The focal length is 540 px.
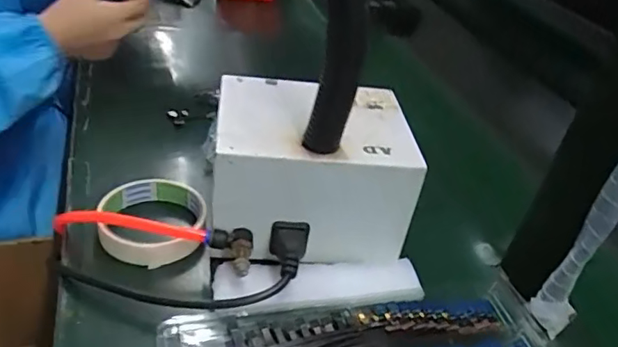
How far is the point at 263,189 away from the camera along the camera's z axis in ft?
1.277

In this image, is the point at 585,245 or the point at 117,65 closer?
the point at 585,245

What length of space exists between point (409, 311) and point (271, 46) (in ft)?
1.878

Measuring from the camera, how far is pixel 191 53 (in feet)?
2.603

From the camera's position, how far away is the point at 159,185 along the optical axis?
0.467 m

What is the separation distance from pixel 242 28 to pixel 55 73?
12.95 inches

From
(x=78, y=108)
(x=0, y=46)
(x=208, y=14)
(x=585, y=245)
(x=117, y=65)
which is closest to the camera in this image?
(x=585, y=245)

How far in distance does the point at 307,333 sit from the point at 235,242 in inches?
3.35

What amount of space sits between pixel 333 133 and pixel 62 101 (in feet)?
1.787

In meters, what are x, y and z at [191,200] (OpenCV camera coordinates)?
(-0.104, 0.024, 0.473)

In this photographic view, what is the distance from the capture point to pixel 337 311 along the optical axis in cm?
38.3

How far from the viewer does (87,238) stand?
431 mm

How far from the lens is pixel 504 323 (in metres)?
0.397

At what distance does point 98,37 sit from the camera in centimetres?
58.8

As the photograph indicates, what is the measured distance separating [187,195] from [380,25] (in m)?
0.575

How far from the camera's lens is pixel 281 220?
407 mm

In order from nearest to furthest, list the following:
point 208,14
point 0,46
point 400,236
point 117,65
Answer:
point 400,236
point 0,46
point 117,65
point 208,14

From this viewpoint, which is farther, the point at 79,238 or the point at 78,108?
the point at 78,108

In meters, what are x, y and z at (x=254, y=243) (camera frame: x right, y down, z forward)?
(-0.043, 0.054, 0.418)

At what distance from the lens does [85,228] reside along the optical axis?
42.4cm

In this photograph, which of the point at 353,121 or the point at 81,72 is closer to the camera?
the point at 353,121

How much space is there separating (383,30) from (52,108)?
1.790 feet

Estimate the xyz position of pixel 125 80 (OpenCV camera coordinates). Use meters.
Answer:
(-0.234, -0.119, 0.685)
